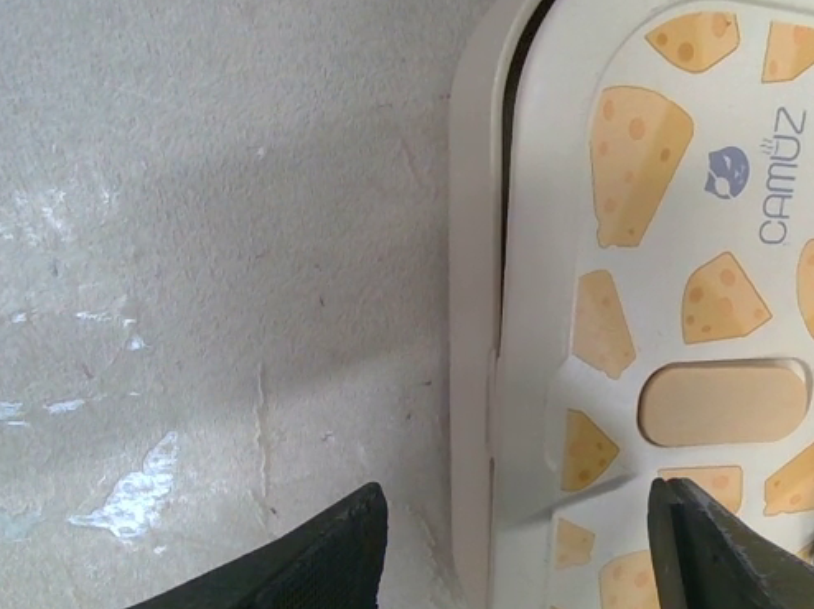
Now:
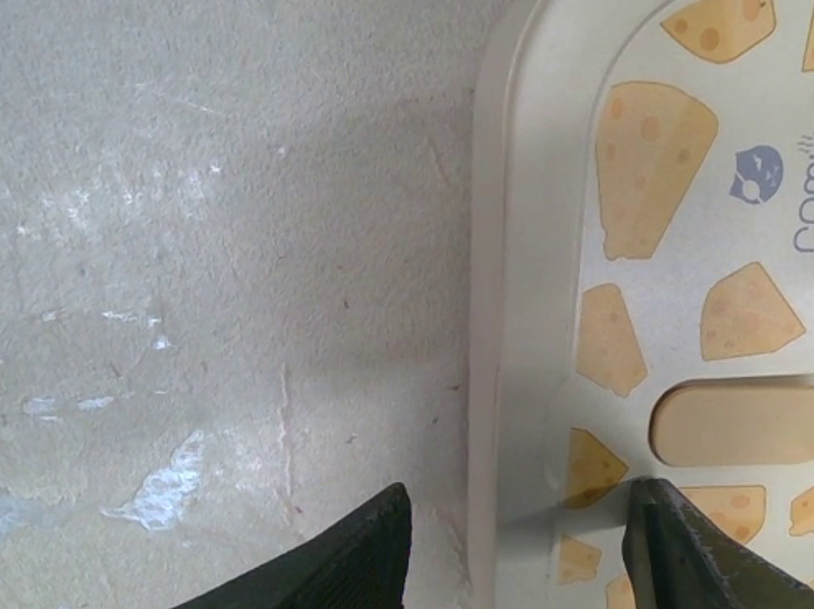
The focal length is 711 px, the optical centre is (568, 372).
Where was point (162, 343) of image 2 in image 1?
[136, 343]
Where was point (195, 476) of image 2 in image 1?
[168, 479]
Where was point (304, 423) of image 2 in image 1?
[279, 422]
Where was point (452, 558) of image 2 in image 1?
[425, 554]
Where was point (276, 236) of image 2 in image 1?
[253, 235]
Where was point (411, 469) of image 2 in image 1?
[385, 467]
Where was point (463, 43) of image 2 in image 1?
[435, 52]
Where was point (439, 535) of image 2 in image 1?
[412, 531]
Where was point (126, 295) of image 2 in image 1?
[100, 295]
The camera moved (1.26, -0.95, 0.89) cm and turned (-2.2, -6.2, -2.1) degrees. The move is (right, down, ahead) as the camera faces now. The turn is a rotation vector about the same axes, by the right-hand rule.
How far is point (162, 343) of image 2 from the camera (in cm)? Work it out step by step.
Same point in image 1: (136, 343)
Lens distortion: small
With the camera's turn undone = (136, 343) rotated by (2.2, 6.2, 2.1) degrees = (236, 304)
Shift in x = 236 − 162 = 74 px
Pixels from centre = 236 − 568 = -332 px
Depth = (focal length × move right − pixels from centre × move ahead) / shift = (711 × 1.26 − (-332) × 0.89) / 74 = (895.86 − (-295.48)) / 74 = 1191.34 / 74 = 16.1 cm
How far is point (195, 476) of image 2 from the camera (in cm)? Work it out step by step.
Same point in image 1: (168, 479)
Lens distortion: small
With the camera's turn undone = (168, 479) rotated by (2.2, 6.2, 2.1) degrees = (262, 434)
Shift in x = 262 − 195 = 67 px
Pixels from centre = 262 − 568 = -306 px
Depth = (focal length × move right − pixels from centre × move ahead) / shift = (711 × 1.26 − (-306) × 0.89) / 67 = (895.86 − (-272.34)) / 67 = 1168.2 / 67 = 17.4 cm
